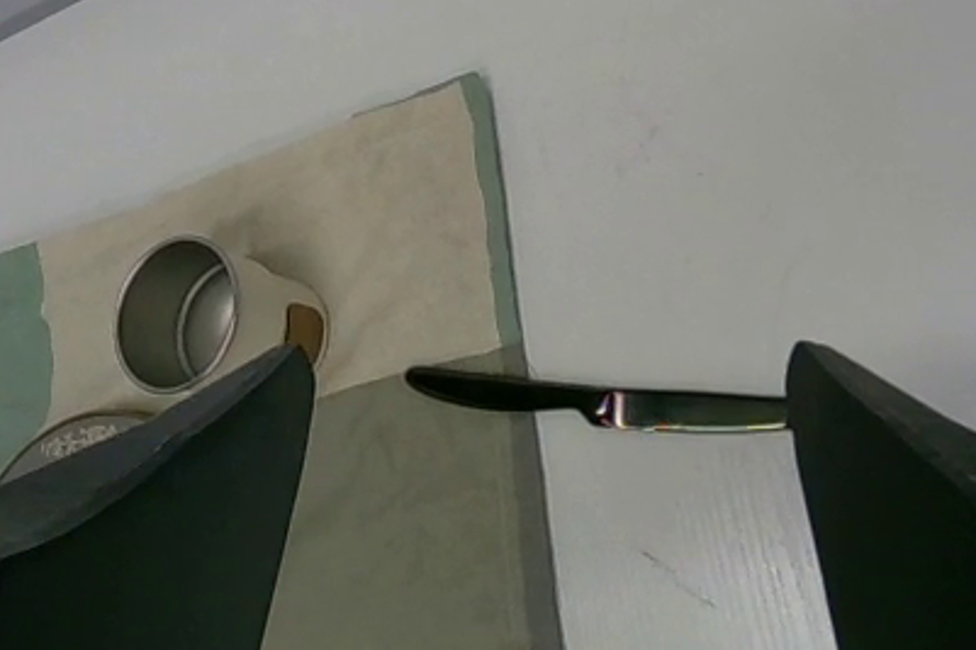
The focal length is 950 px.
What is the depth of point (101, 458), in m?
0.097
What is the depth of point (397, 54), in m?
0.548
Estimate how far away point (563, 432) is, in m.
0.455
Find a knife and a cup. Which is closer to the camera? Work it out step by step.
Knife: at (641, 410), depth ≈ 44.1 cm
Cup: at (203, 307), depth ≈ 51.3 cm
Compare the depths: 44.1 < 51.3
Closer: knife
